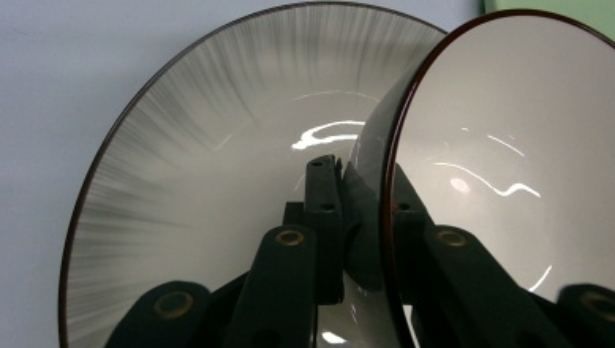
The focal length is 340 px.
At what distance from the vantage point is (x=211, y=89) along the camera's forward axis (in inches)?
4.56

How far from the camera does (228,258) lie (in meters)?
0.127

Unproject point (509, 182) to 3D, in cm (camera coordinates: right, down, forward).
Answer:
(8.7, 0.4, 14.4)

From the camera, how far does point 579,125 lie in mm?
106

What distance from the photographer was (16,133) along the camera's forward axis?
0.118 meters

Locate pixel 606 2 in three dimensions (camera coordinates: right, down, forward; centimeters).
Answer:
(19.1, -10.9, 21.0)

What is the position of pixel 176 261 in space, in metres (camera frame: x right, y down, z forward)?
(-0.044, 0.030, 0.118)

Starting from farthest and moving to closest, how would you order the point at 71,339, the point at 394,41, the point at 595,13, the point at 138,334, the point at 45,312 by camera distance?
the point at 595,13, the point at 394,41, the point at 45,312, the point at 71,339, the point at 138,334

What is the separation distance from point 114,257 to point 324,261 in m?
0.063

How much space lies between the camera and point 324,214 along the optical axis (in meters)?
0.080

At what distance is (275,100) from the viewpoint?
13.2 cm

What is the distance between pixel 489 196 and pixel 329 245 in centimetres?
10.1

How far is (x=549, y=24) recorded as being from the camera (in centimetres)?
8.3

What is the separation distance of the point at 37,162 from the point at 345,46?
11.8 centimetres

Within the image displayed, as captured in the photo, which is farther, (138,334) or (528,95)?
(528,95)

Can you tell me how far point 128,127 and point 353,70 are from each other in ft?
0.283

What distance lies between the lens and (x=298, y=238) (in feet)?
0.241

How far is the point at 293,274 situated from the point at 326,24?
0.320ft

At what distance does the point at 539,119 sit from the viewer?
0.116 meters

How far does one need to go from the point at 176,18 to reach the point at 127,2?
0.061 ft

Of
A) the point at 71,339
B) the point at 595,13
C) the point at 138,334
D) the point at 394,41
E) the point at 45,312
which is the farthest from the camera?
the point at 595,13

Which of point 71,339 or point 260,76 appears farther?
point 260,76

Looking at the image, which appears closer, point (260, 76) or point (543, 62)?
point (543, 62)
